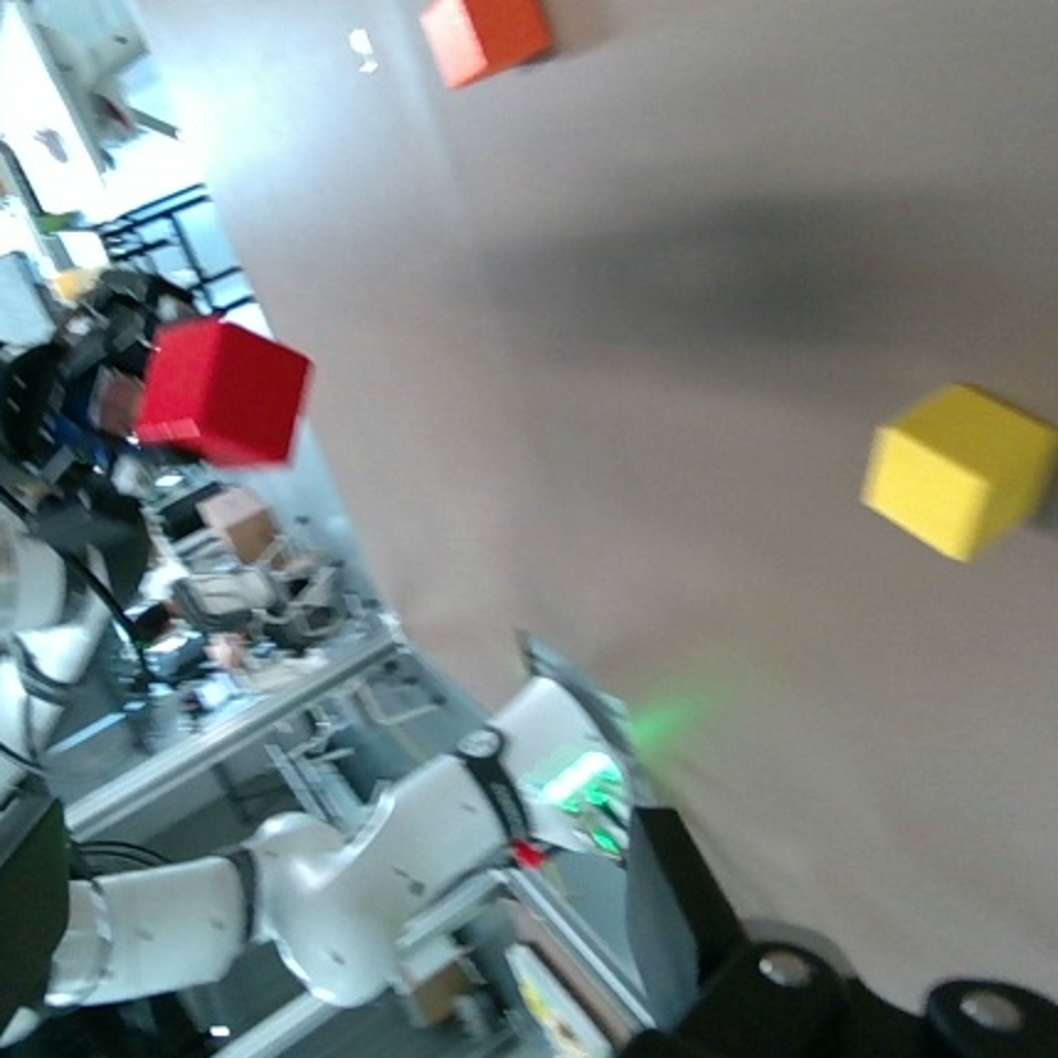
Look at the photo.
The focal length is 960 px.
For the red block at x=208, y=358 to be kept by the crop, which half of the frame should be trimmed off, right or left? right
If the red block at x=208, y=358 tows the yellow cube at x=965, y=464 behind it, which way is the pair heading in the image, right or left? left
